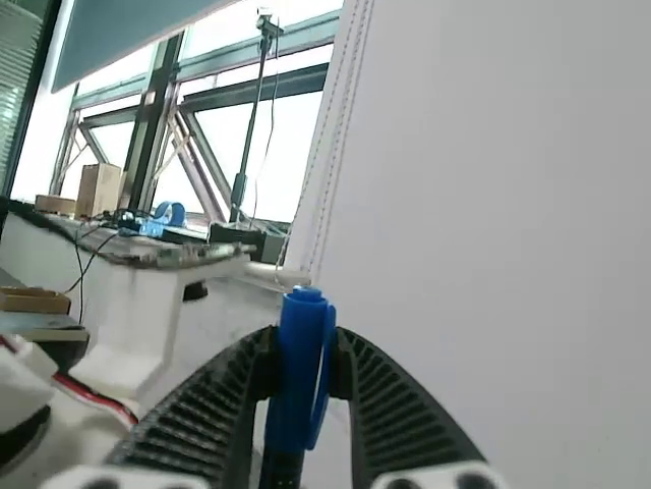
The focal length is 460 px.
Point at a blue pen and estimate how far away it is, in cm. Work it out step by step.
Position in the image: (306, 328)
Opposite edges: (280, 387), (327, 393)
Size in the image = √((327 − 280)² + (393 − 387)²) = 47 px
True size ≈ 1.3 cm
Distance from the camera = focal length × true size ÷ size in the image = 460 × 1.3 ÷ 47 = 12.7 cm
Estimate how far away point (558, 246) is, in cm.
45.7
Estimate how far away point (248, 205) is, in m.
1.078
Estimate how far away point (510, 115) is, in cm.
51.3
